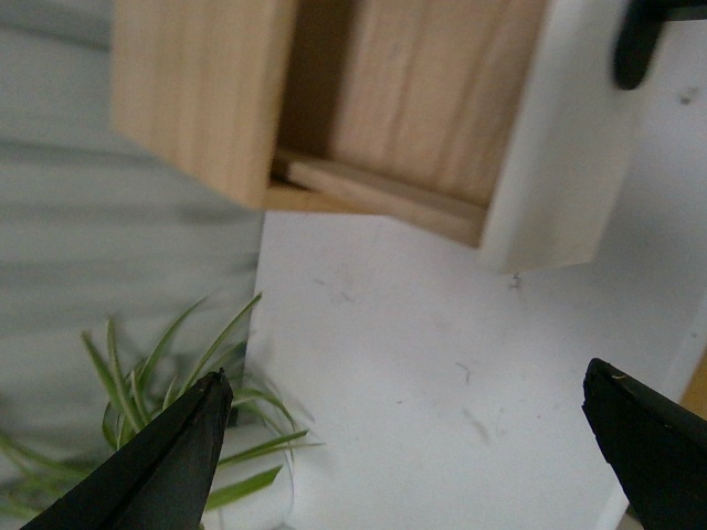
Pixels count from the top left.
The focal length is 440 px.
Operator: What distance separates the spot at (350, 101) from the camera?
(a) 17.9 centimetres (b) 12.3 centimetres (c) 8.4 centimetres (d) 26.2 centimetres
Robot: d
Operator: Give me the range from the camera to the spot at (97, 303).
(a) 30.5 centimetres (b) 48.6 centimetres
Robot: b
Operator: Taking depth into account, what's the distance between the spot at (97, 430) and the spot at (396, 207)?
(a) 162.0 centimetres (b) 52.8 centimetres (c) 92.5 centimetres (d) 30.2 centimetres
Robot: b
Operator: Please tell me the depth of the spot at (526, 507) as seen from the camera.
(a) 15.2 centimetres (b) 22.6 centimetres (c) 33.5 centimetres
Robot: c
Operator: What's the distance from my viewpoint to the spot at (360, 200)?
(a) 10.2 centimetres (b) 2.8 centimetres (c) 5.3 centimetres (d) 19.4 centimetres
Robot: d
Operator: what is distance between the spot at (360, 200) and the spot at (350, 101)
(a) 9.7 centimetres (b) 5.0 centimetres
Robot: a
